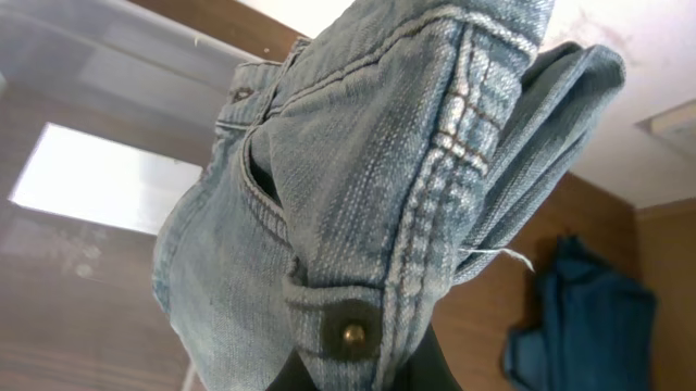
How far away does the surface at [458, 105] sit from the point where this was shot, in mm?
The depth of the surface at [458, 105] is 69 millimetres.
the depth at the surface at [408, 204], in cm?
The depth of the surface at [408, 204] is 7.1 centimetres.
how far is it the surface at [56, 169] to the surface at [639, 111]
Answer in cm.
The segment joining the surface at [56, 169] and the surface at [639, 111] has a length of 63.3 centimetres.
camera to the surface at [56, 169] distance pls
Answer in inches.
Measured from the camera, the surface at [56, 169] is 11.5 inches away.
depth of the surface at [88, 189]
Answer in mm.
The camera is separated from the surface at [88, 189] by 297 millimetres.
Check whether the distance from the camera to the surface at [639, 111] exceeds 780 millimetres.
No
